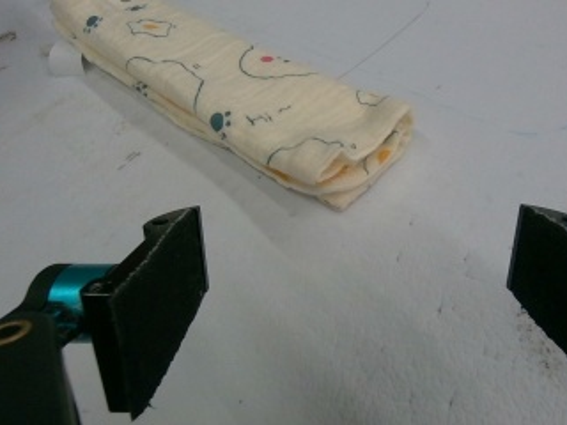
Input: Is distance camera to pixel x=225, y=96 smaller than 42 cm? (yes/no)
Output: Yes
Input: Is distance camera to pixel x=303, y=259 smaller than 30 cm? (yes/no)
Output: Yes
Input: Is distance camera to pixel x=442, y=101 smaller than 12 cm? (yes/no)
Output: No
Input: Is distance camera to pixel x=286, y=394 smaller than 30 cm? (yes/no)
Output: Yes
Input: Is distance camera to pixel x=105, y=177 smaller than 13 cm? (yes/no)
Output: No
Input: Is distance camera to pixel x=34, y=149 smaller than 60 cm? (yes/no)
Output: Yes
